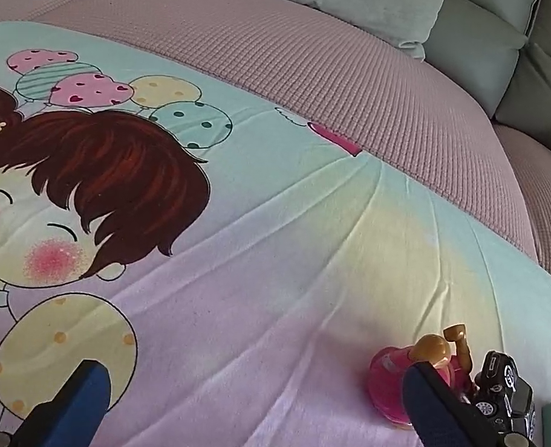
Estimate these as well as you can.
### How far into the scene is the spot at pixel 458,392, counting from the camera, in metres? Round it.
0.15 m

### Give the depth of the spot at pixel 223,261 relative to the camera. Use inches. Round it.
7 in

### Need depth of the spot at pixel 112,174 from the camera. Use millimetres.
197 mm

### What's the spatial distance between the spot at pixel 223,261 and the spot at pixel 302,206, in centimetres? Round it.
7 cm

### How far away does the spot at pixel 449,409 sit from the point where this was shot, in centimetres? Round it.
8 cm

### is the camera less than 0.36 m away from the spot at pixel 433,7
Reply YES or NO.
NO

